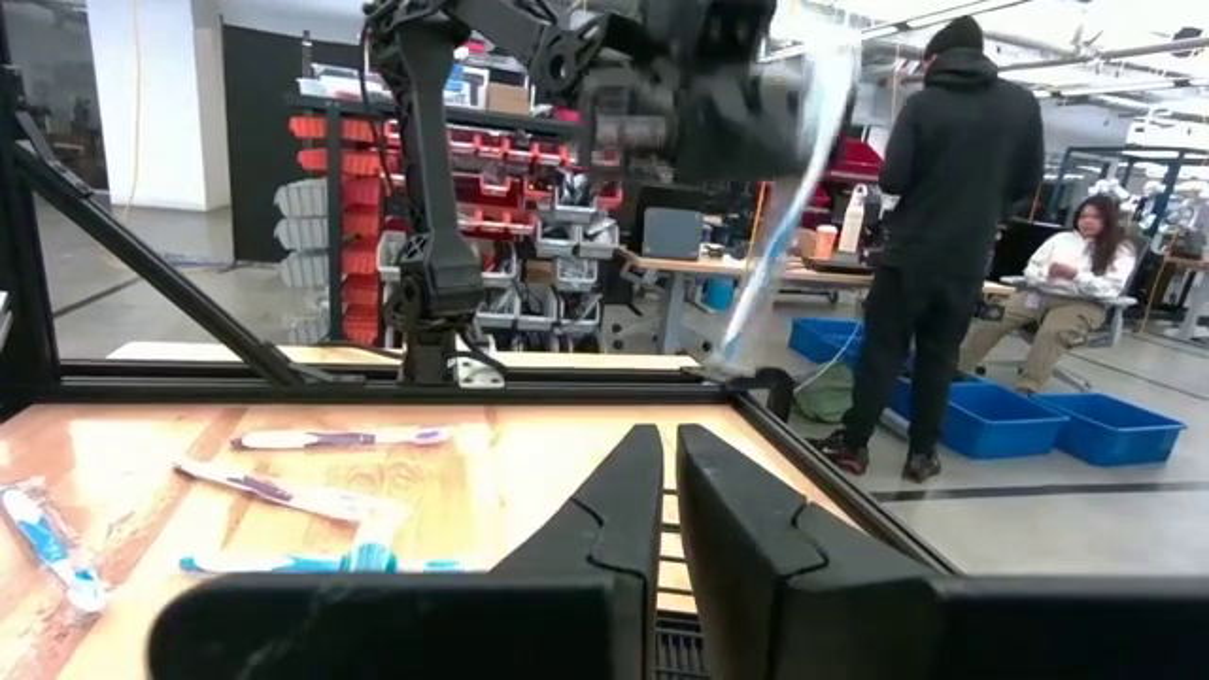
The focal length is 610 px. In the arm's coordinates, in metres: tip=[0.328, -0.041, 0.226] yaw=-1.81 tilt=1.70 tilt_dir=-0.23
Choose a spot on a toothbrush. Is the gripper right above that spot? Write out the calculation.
Toothbrush: pixel (85, 592)
Where the gripper would land: below the picture
Gap right in the picture ≈ -0.295 m
Gap up in the picture ≈ 0.204 m
Picture right, in the arm's axes = (cos(yaw), sin(yaw)) = (cos(-1.81), sin(-1.81)) = (-0.237, -0.972)
Picture up, in the arm's axes = (-sin(yaw), cos(yaw)) = (0.972, -0.237)
Move = gap right · picture right + gap up · picture up = -0.295 · (-0.237, -0.972) + 0.204 · (0.972, -0.237) = (0.268, 0.238) m
Goal = tip + move = (0.328, -0.041) + (0.268, 0.238) = (0.596, 0.197) m
Length of the move = √(0.268² + 0.238²) = 0.358 m
Lined up (within 0.02 m)? 0.358 ≥ 0.02, so no
